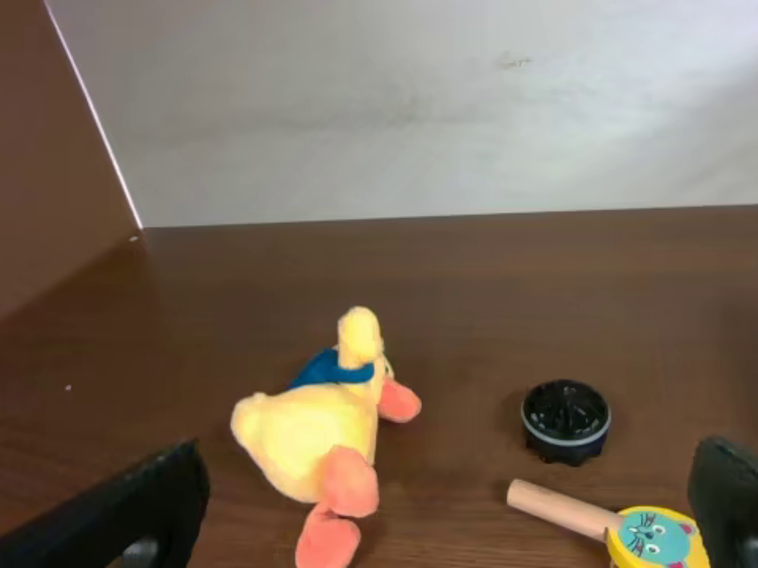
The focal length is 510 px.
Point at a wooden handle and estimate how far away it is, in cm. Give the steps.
Position in the image: (581, 518)
Endpoints: (509, 492), (615, 529)
Apparent size = sqrt((615 - 509)^2 + (529 - 492)^2) = 112 px
True size ≈ 5.6 cm
Depth = focal length * true size / apparent size = 510 * 5.6 / 112 = 25.5 cm
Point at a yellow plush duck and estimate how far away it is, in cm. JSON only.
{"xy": [303, 431], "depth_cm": 26.6}
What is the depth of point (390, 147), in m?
0.605
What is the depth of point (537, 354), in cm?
39.0
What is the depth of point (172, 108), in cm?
62.2
